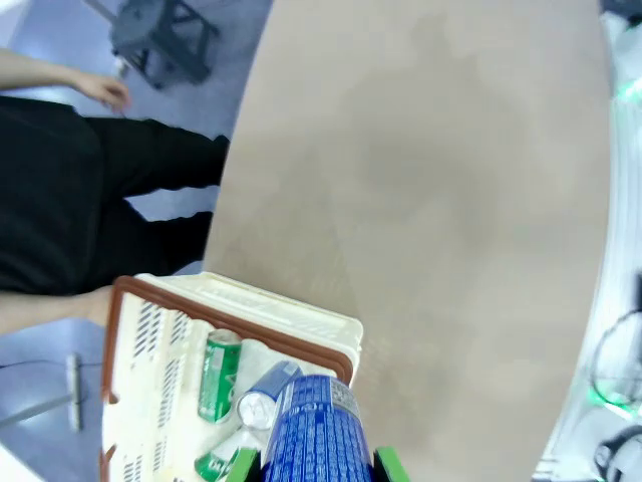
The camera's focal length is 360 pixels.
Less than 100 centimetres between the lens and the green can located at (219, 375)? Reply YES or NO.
YES
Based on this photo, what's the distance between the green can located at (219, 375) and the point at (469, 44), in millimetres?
530 millimetres
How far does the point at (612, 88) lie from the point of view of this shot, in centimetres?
37.2 centimetres
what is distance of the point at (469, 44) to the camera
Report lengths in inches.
15.8 inches
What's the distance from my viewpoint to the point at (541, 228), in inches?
17.8 inches
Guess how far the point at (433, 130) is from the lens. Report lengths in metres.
0.444 metres
